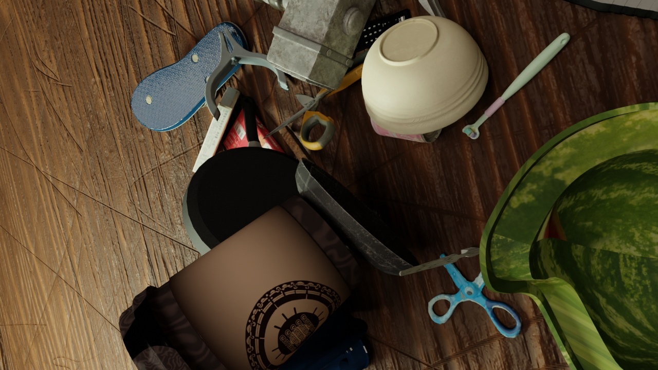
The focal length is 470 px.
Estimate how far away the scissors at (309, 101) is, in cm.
65.6
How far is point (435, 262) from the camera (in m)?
0.536
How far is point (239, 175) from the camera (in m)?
0.706
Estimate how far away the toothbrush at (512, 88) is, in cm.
54.5
